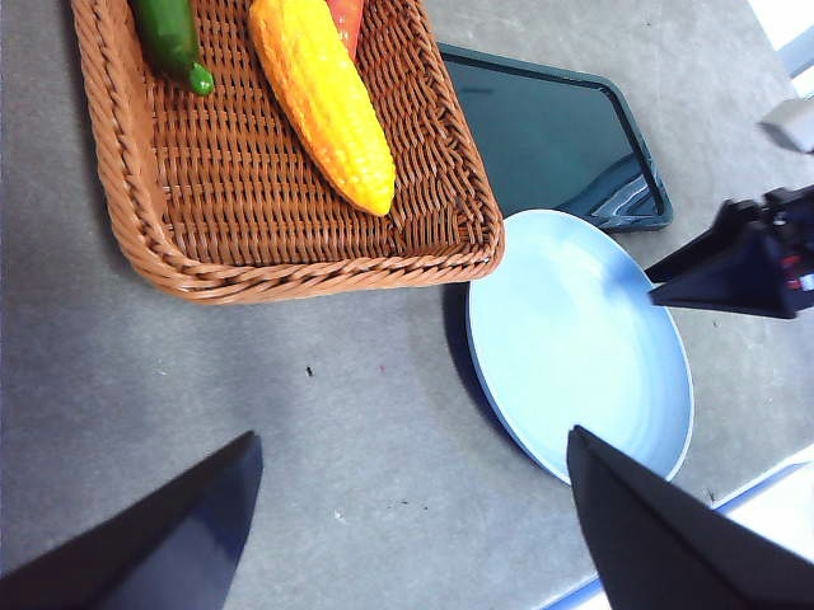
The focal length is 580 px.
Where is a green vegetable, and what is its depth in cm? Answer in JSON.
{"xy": [171, 38], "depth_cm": 28.9}
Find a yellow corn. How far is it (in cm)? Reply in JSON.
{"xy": [324, 102], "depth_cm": 30.7}
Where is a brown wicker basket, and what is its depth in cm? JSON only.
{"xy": [129, 192], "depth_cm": 21.9}
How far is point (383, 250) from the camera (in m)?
0.34
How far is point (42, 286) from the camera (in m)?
0.25
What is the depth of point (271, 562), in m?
0.26
